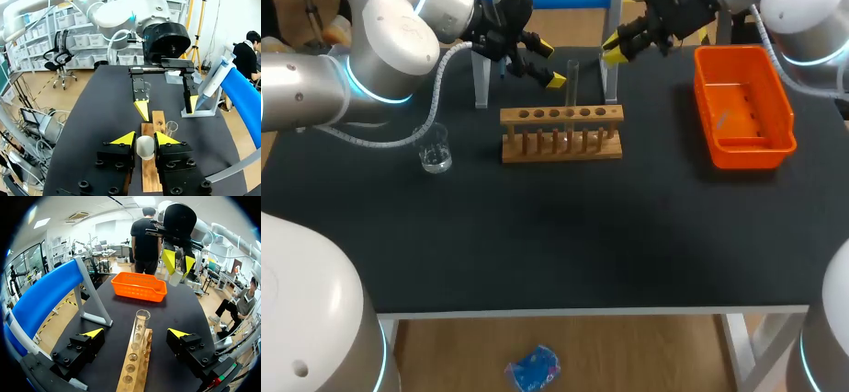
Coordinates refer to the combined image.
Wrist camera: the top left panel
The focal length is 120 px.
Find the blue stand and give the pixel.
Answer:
[249, 106]

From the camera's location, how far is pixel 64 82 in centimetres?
199.5

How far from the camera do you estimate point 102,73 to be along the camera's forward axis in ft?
2.292

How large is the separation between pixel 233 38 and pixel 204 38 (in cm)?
86.7

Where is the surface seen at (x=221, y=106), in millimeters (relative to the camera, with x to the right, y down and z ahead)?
(1412, 162, 1424)

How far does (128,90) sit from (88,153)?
1.147 feet

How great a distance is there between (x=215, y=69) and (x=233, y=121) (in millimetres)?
1599

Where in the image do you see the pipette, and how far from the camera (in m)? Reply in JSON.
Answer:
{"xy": [215, 80], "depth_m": 0.247}

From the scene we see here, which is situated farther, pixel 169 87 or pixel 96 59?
pixel 96 59

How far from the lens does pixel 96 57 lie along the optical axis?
199.8 centimetres

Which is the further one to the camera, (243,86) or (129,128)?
(129,128)

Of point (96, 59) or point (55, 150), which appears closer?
point (55, 150)

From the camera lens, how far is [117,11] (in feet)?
0.812

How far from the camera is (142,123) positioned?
16.11 inches

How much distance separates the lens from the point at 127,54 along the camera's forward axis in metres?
2.031

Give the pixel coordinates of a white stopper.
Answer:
[145,147]

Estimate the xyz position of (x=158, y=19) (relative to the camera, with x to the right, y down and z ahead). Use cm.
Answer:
(5.3, -16.4, 19.8)

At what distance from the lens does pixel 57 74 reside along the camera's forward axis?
2253 millimetres

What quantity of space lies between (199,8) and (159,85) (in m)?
2.162

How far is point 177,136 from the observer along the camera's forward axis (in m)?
0.371
